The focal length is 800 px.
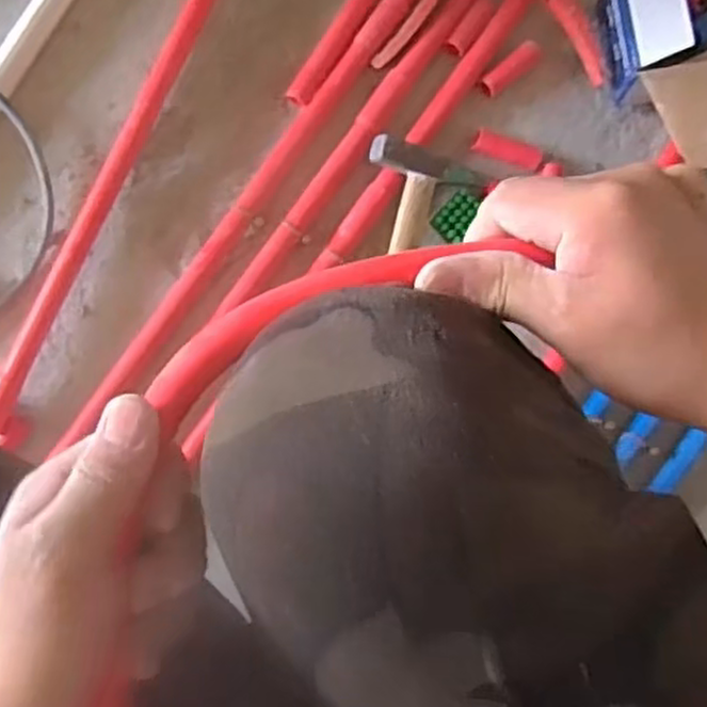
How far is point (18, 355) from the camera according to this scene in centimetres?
64.3

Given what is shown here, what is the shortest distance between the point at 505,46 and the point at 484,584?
0.572 metres

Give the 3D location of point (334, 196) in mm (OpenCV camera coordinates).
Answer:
(-19, -134, 682)

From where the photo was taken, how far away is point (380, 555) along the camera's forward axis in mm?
244

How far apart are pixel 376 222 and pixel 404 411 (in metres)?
0.452

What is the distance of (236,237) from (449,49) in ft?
0.798

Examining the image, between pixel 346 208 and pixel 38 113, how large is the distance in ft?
0.886

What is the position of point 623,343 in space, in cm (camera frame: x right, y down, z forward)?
(9.5, -0.4, 29.2)

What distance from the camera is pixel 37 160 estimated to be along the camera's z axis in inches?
25.69

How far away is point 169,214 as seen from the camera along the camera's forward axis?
686 mm

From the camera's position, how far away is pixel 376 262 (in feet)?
1.066

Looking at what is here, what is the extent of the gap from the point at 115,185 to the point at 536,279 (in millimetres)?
456

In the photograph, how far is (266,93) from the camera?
71.9 centimetres

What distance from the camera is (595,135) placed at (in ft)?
2.368

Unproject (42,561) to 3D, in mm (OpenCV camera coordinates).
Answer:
(-106, 70, 264)

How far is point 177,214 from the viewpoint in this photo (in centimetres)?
68.9

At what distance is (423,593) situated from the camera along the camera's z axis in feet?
0.814

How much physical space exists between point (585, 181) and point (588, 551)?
13.2cm
